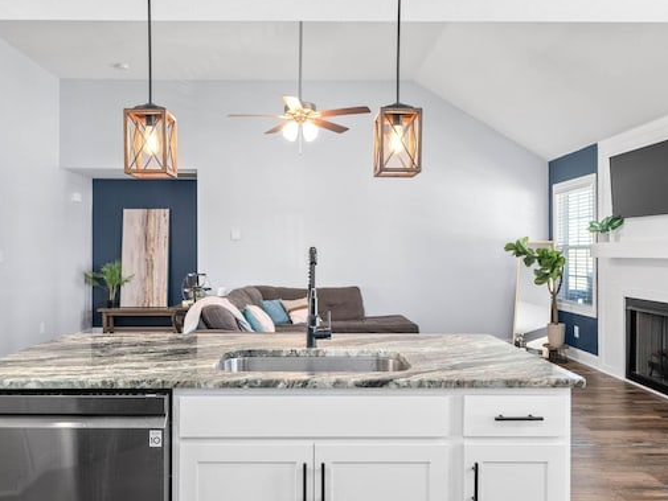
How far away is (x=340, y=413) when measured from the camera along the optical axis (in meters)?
1.78

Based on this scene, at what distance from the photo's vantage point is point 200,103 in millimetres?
6694

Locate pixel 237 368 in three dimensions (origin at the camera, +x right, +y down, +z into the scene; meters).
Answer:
(-0.39, 0.47, 2.26)

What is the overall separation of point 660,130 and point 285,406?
14.6 feet

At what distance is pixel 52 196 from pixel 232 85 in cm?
245

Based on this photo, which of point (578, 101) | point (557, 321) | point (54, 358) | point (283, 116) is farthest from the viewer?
point (557, 321)

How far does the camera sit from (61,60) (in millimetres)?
5943

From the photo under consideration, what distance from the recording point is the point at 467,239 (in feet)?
22.7

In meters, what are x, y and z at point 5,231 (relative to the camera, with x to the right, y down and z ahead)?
(-3.17, -0.18, 5.39)

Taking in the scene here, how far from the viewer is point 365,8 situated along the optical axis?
2610mm

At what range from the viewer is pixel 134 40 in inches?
209

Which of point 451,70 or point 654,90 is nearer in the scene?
point 654,90

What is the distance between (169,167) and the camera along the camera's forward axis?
7.14 ft

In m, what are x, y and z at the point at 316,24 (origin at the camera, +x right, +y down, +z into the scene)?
(-0.15, -2.00, 5.01)

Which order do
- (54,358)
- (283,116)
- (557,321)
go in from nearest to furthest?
1. (54,358)
2. (283,116)
3. (557,321)

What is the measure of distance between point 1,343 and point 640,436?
5.47 metres

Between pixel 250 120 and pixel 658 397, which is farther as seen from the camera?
pixel 250 120

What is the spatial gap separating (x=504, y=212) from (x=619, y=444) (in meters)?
3.78

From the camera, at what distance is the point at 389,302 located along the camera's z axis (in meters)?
6.85

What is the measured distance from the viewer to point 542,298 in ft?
21.9

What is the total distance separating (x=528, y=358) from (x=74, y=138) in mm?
6131

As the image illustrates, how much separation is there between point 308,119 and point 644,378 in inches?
145

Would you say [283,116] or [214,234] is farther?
[214,234]
